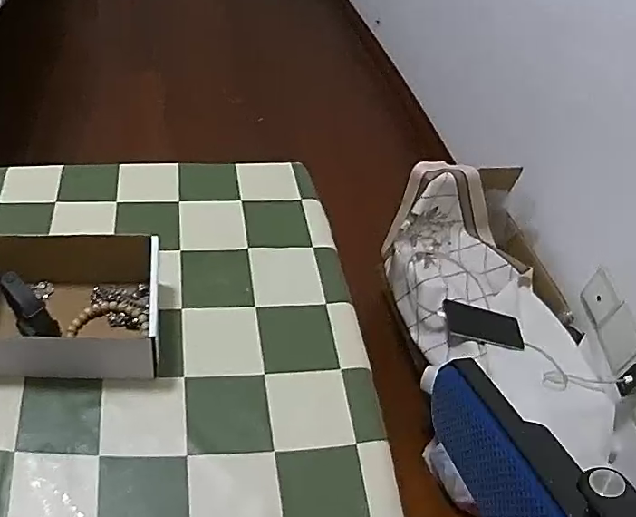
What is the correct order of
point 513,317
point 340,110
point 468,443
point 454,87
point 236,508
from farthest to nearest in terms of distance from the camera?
1. point 340,110
2. point 454,87
3. point 513,317
4. point 236,508
5. point 468,443

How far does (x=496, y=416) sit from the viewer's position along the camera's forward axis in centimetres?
9.8

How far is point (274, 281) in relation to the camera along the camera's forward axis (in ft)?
2.013

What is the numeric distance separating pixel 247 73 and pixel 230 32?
32.0 centimetres

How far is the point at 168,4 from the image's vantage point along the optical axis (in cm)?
205.6

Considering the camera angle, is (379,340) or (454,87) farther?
(454,87)

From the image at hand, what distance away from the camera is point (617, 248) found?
89.7 cm

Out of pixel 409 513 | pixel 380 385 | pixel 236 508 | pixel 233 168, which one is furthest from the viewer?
pixel 380 385

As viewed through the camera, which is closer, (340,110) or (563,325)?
(563,325)

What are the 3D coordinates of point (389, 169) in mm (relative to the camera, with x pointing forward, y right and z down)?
(1550, 203, -244)

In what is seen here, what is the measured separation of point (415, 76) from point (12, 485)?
1.567 metres

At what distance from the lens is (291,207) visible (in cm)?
69.6

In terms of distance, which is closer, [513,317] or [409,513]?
[409,513]

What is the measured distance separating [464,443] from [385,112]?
172.6cm

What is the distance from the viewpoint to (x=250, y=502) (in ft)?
1.462

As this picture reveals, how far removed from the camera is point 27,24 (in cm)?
179.6

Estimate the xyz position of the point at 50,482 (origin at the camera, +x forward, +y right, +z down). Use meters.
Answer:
(0.413, -0.218, 0.198)

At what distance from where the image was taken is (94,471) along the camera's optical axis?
43.1cm

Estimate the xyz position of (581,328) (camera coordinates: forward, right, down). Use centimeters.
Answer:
(97.6, 50.5, 14.0)

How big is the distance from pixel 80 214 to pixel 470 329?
2.118ft

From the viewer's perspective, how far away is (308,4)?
2.244m

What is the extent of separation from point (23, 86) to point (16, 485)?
149.4cm

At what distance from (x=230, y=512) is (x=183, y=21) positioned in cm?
194.6
